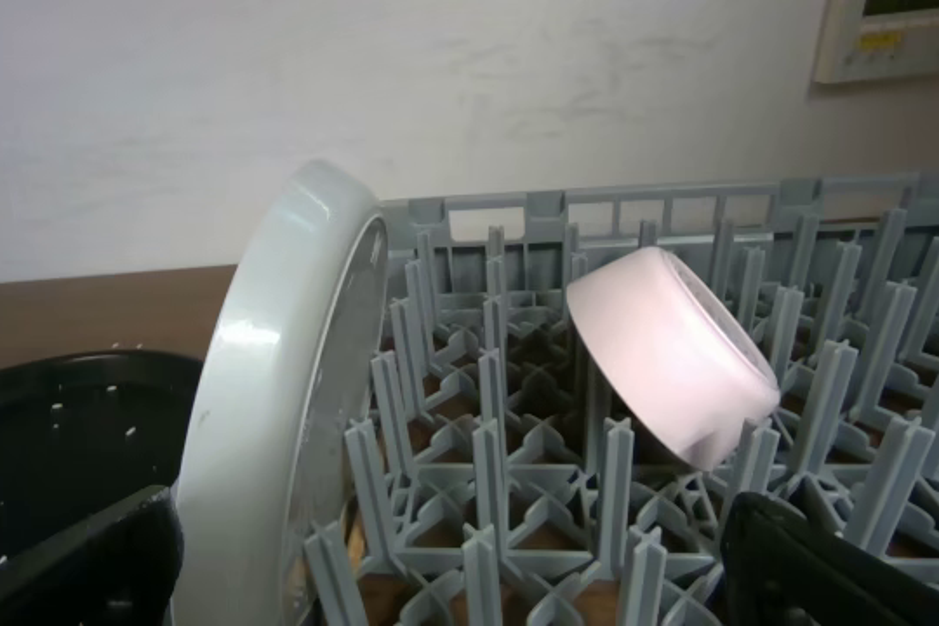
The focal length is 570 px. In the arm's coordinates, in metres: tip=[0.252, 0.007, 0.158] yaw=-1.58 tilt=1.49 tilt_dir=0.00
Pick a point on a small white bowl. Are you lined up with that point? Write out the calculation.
Small white bowl: at (682, 364)
Where the gripper would land, going straight down: below the picture
Error right in the picture: about 0.099 m
Error up in the picture: about 0.147 m
Picture right, in the arm's axes = (cos(yaw), sin(yaw)) = (cos(-1.58), sin(-1.58)) = (-0.009, -1.000)
Picture up, in the arm's axes = (-sin(yaw), cos(yaw)) = (1.000, -0.009)
Move = error right * picture right + error up * picture up = 0.099 * (-0.009, -1.000) + 0.147 * (1.000, -0.009) = (0.146, -0.100) m
New position = tip + move = (0.252, 0.007) + (0.146, -0.100) = (0.398, -0.093) m
Distance to move = sqrt(0.146^2 + (-0.100)^2) = 0.177 m
Lined up (within 0.02 m)? 0.177 >= 0.02, so no
